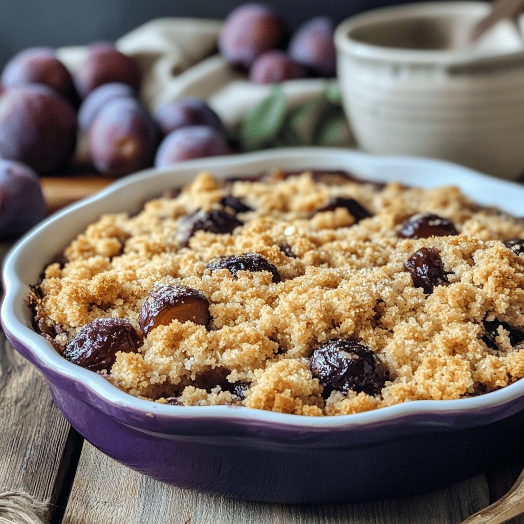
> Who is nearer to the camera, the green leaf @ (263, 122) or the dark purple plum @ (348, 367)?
the dark purple plum
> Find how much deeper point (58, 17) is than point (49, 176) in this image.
about 136 mm
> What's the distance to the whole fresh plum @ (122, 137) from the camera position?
about 696 mm
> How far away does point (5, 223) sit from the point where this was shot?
about 623 mm
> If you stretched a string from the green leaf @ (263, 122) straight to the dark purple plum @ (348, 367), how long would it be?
about 295 mm
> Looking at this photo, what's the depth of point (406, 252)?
about 541 mm
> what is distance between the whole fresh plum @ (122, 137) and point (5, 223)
about 111 mm
